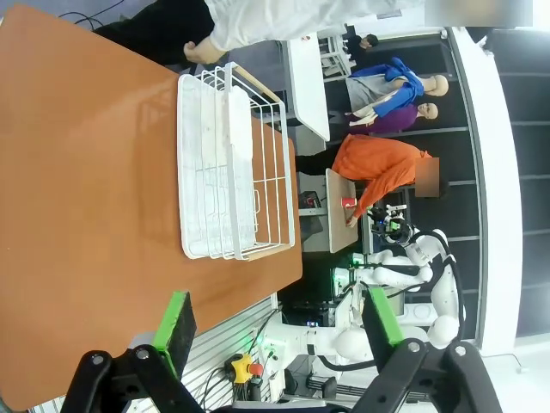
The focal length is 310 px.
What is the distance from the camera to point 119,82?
493 millimetres

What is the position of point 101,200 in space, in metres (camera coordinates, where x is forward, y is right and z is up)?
(0.458, -0.282, 0.018)

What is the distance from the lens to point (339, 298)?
85.38 inches

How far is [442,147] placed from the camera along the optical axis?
4.302 meters

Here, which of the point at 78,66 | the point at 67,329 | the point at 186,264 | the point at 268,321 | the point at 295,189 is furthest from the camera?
the point at 295,189

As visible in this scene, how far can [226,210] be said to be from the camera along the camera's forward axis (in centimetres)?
80.8

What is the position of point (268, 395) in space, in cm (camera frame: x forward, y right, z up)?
(109.3, -2.1, -72.9)

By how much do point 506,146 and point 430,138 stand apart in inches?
49.37

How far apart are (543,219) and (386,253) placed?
3.090m

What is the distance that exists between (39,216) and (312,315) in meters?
2.447

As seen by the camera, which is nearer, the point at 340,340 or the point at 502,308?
the point at 340,340

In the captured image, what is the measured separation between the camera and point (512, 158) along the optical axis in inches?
141.71

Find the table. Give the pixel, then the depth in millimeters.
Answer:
(85, 215), 427 millimeters

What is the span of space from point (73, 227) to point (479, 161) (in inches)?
196.10

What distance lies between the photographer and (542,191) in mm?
3427

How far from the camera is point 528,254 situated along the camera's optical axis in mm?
3538

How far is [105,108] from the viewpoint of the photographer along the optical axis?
46.5cm

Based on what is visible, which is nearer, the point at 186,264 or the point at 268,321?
the point at 186,264
